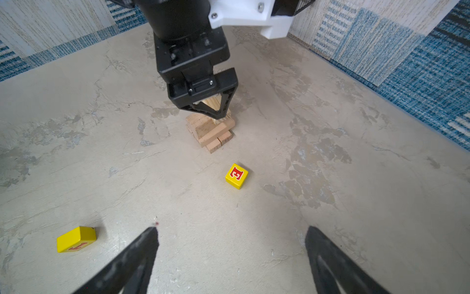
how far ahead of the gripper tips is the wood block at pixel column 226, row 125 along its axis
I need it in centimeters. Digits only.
22.4
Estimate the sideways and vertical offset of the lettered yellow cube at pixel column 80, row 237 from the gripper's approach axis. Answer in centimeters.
20.1 to the left / 11.7 down
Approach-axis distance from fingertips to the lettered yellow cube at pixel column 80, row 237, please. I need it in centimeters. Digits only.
8.7
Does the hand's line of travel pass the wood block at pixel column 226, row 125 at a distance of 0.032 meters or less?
yes
